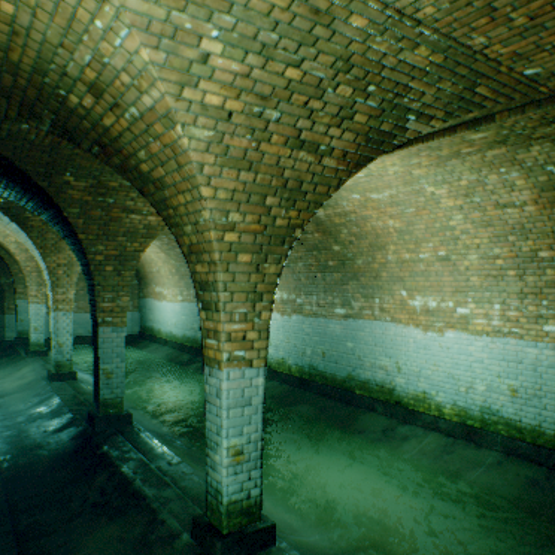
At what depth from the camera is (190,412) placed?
11570 mm

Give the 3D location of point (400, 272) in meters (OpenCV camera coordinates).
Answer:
(2.42, -0.09, 9.08)

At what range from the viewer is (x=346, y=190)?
840 cm

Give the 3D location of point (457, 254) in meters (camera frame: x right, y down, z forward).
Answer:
(3.06, -0.38, 7.82)

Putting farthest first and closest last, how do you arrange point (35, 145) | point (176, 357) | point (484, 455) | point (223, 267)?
point (176, 357), point (484, 455), point (35, 145), point (223, 267)

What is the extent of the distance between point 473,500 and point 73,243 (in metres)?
7.73

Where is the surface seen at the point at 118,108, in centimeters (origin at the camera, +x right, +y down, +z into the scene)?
(-121, -131, 397)

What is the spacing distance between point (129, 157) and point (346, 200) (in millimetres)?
4938

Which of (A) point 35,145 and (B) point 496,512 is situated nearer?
(B) point 496,512

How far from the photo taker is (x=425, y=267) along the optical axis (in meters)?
8.51

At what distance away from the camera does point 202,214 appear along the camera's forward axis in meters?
4.22

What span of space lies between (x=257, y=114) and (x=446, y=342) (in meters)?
6.04

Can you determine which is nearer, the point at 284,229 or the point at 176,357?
the point at 284,229

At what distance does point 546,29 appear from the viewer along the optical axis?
125 inches

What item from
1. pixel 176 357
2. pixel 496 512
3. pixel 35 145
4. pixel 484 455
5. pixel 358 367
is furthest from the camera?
pixel 176 357

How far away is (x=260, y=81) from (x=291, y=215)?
1321mm

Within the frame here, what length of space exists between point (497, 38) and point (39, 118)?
4.20 metres

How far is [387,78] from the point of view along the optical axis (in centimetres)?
373

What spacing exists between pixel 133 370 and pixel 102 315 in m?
9.07

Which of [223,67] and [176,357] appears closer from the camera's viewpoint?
[223,67]

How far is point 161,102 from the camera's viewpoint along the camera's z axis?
3508 mm

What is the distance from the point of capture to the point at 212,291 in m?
4.55

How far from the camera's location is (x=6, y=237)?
16177 millimetres
